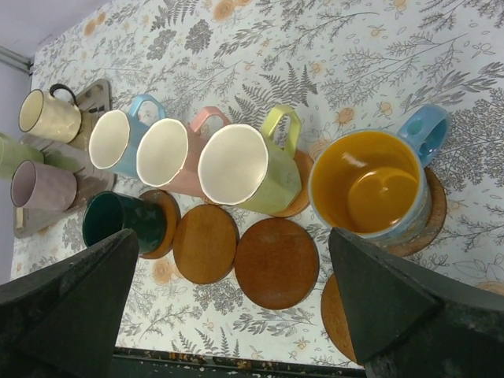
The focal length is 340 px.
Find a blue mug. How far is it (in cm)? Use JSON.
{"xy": [119, 131], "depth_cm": 46.1}
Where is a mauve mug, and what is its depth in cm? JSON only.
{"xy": [42, 183], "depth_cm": 61.0}
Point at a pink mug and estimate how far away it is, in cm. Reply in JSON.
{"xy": [172, 143], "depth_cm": 40.9}
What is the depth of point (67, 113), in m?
0.679
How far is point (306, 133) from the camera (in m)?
0.430
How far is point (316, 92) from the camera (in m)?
0.434
